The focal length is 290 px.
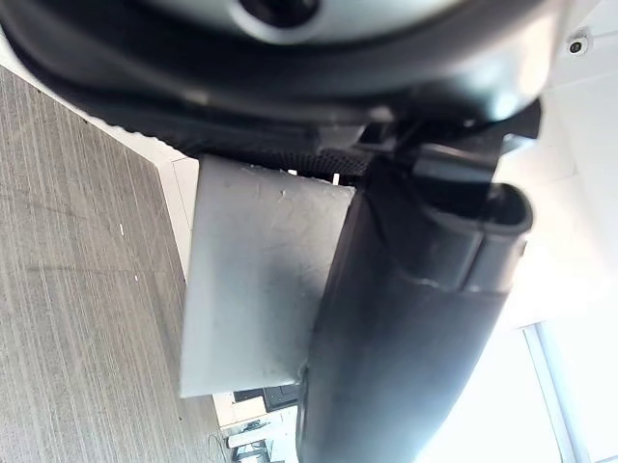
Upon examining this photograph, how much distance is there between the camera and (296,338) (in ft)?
0.275

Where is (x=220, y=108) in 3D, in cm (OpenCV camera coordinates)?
(-1.6, -2.2, 4.7)

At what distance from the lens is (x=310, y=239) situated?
0.085m

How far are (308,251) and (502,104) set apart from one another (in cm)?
5.6

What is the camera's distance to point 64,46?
4.3 centimetres

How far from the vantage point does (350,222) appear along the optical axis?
0.199 feet

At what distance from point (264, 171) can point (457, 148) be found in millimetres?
51

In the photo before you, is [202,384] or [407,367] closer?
[407,367]

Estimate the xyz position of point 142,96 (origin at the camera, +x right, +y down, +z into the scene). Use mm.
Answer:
(-30, -24, 48)

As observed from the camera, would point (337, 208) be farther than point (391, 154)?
Yes

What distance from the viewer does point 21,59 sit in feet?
0.152

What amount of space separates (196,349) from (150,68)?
0.066m

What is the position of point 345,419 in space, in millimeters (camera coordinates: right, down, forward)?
(5, 39, 64)

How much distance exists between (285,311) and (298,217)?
0.027 m

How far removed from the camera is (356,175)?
8.5 centimetres

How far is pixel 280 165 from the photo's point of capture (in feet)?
0.270

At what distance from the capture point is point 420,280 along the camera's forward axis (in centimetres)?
4.7

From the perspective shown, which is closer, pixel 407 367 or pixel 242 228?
pixel 407 367

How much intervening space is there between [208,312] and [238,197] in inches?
1.26

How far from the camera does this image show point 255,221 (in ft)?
0.265

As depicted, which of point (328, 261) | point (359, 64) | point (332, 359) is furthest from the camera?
point (328, 261)

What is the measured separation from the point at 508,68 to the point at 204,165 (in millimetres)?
68

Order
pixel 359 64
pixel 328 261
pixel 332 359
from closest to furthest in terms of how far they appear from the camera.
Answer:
pixel 359 64 → pixel 332 359 → pixel 328 261
